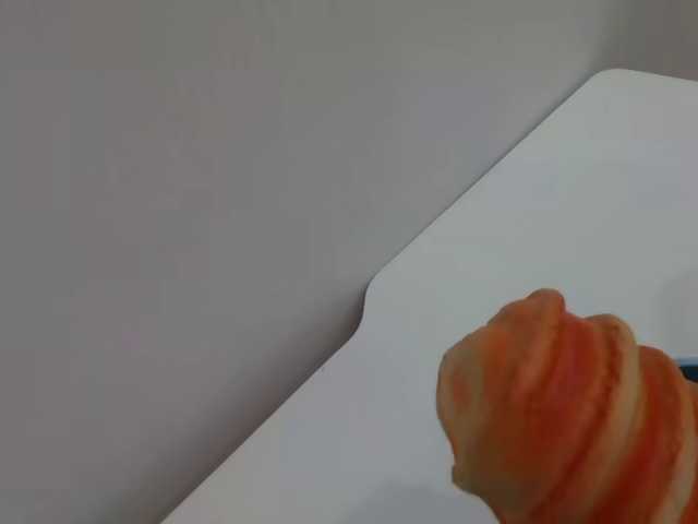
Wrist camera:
Of the two, the pale wall located at <218, 218> and the spot at <517, 38>, which is closest to the camera?
pale wall located at <218, 218>
In this picture, how far from the camera is the spot at <378, 86> (cm)? Just the number.
39.7
Okay, the spot at <405, 181> versus the spot at <158, 492>: which one's closer to the camera?
spot at <158, 492>
Of the spot at <141, 40> and the spot at <182, 459>, which lies nearer to the camera?
spot at <141, 40>
depth from camera for the spot at <238, 251>
Give it in cm. Just the number.
35.1
What's the distance between the spot at <517, 38> and the pale wall located at <218, 218> (cm)? Just the number.
30.5
